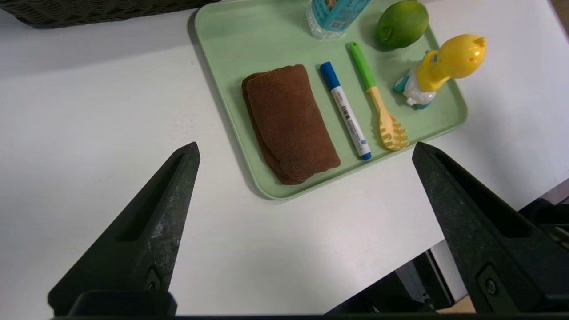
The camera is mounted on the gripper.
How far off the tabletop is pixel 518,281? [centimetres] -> 29.1 cm
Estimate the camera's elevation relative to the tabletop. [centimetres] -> 34.3 cm
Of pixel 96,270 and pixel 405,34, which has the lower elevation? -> pixel 405,34
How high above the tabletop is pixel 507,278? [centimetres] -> 28.8 cm
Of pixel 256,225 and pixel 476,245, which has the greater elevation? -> pixel 476,245
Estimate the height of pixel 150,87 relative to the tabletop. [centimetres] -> 0.0 cm
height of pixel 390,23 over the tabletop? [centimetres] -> 4.6 cm
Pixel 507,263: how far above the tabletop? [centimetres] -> 28.9 cm
